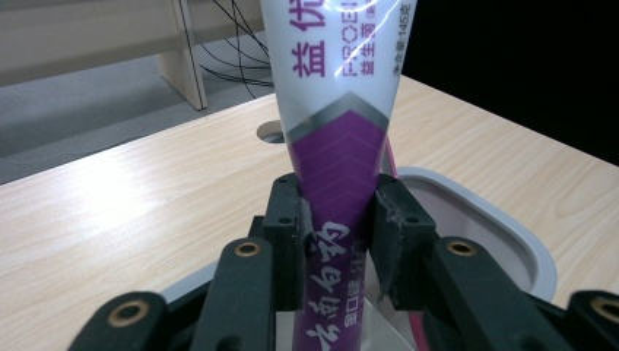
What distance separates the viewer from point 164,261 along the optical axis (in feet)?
0.796

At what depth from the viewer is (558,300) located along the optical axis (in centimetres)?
22.4

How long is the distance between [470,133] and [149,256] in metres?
0.370

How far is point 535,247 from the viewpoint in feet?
0.391

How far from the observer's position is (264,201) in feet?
0.964

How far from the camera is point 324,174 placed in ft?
0.277

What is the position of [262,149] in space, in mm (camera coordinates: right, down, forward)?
(-53, -29, 354)

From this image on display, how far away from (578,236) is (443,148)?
14.7 cm

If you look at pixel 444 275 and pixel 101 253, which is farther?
pixel 101 253

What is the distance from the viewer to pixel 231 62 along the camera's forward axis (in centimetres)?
201.3

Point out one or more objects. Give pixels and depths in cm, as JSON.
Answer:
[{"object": "tube", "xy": [337, 138], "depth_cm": 8.0}]

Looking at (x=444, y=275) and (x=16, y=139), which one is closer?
(x=444, y=275)

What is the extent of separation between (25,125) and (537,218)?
80.69 inches

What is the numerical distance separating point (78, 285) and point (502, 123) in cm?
47.9

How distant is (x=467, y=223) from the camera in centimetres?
14.2

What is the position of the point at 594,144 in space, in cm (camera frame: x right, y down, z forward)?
(60.7, -6.7, 66.9)

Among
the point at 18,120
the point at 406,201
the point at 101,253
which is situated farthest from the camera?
the point at 18,120

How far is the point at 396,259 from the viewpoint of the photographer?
74 mm
